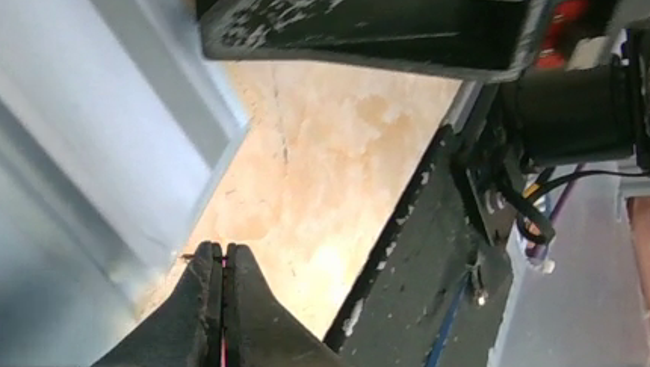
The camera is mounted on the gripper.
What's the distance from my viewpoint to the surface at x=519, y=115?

0.406 meters or so.

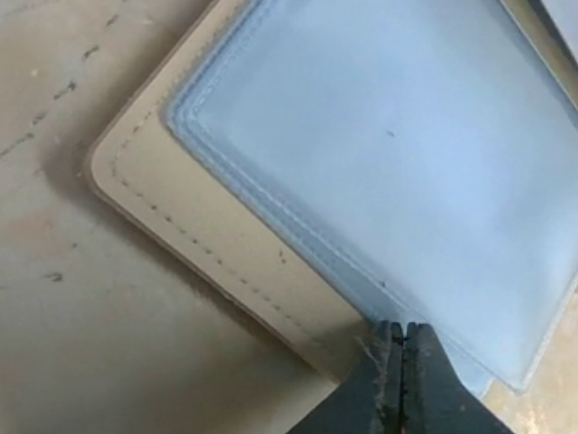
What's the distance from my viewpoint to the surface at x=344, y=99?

0.139 meters or so.

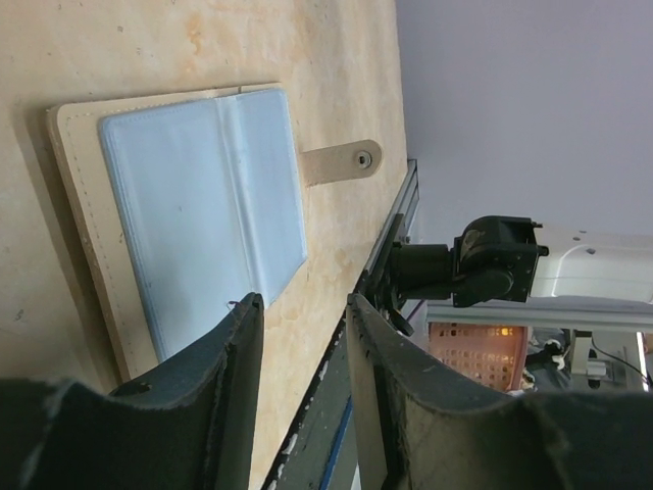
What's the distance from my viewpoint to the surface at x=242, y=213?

0.190 meters or so.

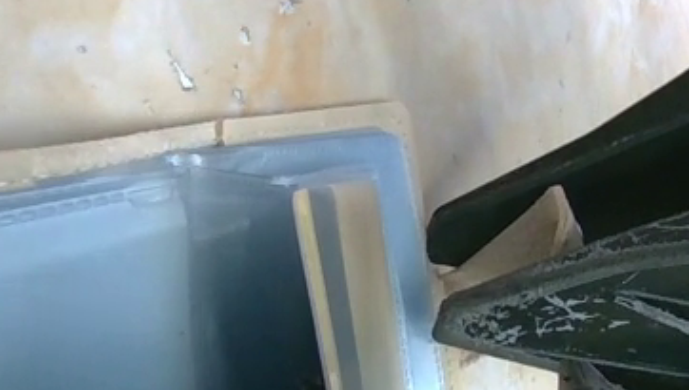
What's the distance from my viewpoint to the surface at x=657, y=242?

0.142 meters or so.

